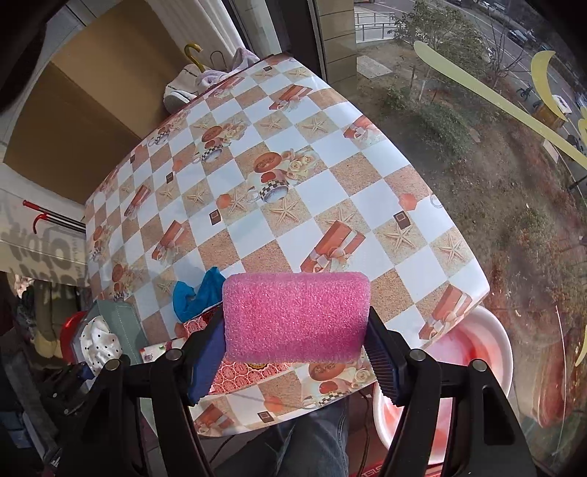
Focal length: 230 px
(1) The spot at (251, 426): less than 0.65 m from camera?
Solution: Yes.
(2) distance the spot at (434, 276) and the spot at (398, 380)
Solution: About 0.284 m apart.
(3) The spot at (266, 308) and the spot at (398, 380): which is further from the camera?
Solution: The spot at (266, 308) lies farther out.
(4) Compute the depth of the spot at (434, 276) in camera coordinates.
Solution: Maybe 0.289 m.
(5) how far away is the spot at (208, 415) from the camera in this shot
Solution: Approximately 0.302 m.
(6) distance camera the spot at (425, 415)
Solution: Approximately 0.042 m.
